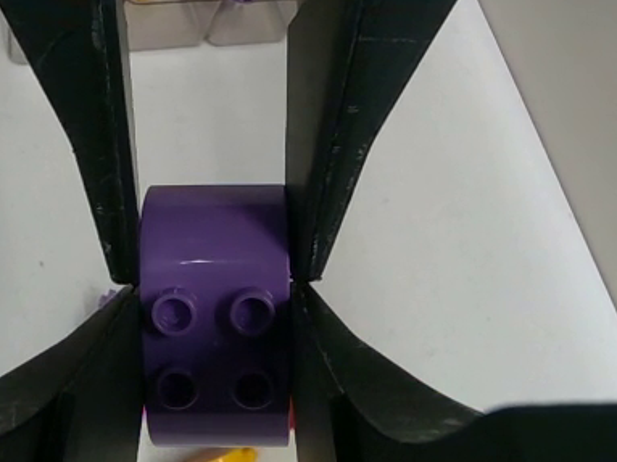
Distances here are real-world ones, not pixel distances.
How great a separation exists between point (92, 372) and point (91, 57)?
4.8cm

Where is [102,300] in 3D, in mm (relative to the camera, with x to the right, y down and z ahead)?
(-130, 44, 391)

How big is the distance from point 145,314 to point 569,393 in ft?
1.650

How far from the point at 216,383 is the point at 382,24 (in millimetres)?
82

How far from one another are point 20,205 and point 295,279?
1.084 ft

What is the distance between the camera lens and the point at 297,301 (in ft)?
0.425

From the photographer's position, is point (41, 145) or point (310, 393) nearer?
point (310, 393)

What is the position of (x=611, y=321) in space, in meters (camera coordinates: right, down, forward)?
(0.270, 0.081, 0.601)

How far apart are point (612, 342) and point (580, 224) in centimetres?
11.0

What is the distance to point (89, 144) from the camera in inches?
4.15

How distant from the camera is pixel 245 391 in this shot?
139mm

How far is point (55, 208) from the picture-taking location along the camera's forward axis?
0.420 metres

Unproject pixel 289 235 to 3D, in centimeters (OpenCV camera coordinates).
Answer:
(-0.5, 0.1, 14.1)

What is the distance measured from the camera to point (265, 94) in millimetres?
523

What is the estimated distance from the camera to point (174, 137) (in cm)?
47.6

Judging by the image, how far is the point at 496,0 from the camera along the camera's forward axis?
65.7cm

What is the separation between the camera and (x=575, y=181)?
0.622 metres

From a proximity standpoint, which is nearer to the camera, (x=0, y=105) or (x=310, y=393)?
(x=310, y=393)

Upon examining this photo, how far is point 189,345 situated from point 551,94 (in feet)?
1.884

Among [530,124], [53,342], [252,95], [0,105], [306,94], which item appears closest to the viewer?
[306,94]

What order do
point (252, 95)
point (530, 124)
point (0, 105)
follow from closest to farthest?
point (0, 105) < point (252, 95) < point (530, 124)

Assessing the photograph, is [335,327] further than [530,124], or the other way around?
[530,124]

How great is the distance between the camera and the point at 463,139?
599mm
